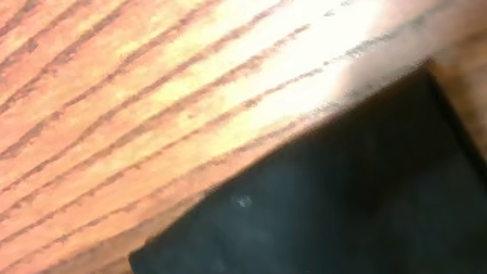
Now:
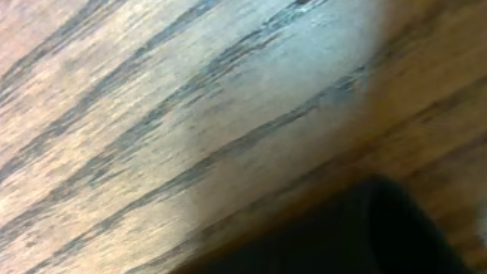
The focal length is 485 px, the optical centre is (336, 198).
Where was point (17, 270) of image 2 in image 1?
[175, 136]
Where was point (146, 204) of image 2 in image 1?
[279, 90]
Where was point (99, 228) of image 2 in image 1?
[242, 106]
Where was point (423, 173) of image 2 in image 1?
[458, 80]
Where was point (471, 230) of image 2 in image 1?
[483, 120]
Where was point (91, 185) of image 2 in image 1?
[245, 75]
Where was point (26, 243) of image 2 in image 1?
[187, 115]
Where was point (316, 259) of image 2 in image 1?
[385, 131]
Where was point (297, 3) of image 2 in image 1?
out of view
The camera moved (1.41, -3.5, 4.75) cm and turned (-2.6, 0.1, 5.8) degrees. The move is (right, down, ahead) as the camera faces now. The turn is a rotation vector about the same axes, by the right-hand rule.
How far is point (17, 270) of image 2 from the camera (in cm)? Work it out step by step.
In image 1: (175, 136)
Lens distortion: small
Corrected for the turn = (175, 136) rotated by (2.6, -0.1, -5.8) degrees = (166, 130)
Disparity in x = 166 - 17 = 149 px
Pixels from centre = 166 - 336 = -170 px
Depth = (focal length * move right - pixels from centre * move ahead) / disparity = (485 * 1.41 - (-170) * 4.75) / 149 = (683.85 - (-807.5)) / 149 = 1491.35 / 149 = 10.0 cm
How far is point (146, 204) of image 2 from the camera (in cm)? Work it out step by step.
In image 1: (279, 90)
Lens distortion: small
Corrected for the turn = (279, 90) rotated by (2.6, -0.1, -5.8) degrees = (266, 73)
Disparity in y = 73 - 204 = -131 px
Pixels from centre = 73 - 198 = -125 px
Depth = (focal length * move down - pixels from centre * move ahead) / disparity = (485 * (-3.5) - (-125) * 4.75) / (-131) = (-1697.5 - (-593.75)) / (-131) = -1103.75 / (-131) = 8.4 cm
